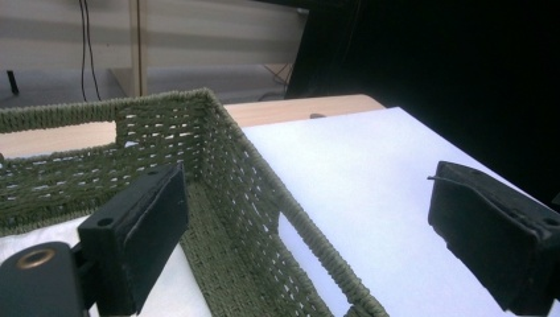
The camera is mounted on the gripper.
- the white cloth @ (181, 291)–pixel (505, 40) distance: 45.2 inches
- farther from viewpoint the white cloth @ (181, 291) vs pixel (280, 221): pixel (280, 221)
- Euclidean pixel (461, 50)–pixel (280, 221): 41.3 inches
- pixel (461, 50) z-depth: 40.2 inches
- camera depth of pixel (42, 135): 14.5 inches
- pixel (280, 169) observed depth: 16.2 inches
- pixel (462, 128) z-depth: 40.7 inches
